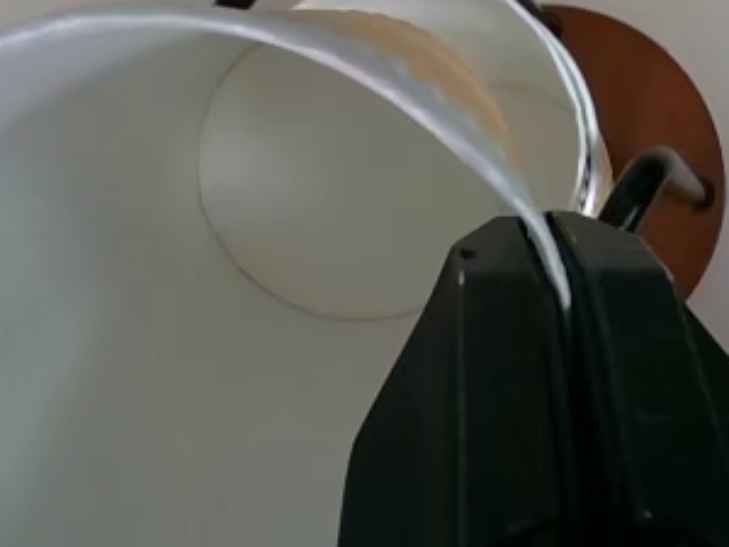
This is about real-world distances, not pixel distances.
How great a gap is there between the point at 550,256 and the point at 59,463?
0.069 m

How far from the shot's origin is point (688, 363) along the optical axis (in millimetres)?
67

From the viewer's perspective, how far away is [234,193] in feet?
0.572

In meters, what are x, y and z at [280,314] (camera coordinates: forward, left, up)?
(0.178, 0.015, -0.007)

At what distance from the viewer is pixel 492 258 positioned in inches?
3.15

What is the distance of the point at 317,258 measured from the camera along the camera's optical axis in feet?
0.587

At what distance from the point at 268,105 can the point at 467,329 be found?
4.19 inches

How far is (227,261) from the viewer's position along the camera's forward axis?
0.176 meters

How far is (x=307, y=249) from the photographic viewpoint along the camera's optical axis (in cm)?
17.8

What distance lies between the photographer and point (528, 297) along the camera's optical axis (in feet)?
0.245

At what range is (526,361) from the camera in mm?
69

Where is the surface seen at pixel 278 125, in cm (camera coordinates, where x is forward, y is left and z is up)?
(17.0, 1.5, 2.7)

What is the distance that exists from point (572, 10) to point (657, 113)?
0.131 feet

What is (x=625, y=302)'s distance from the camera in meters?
0.072

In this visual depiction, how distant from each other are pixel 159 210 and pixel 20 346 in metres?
0.047

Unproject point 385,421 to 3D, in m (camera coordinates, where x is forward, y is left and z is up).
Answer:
(0.068, -0.001, -0.010)
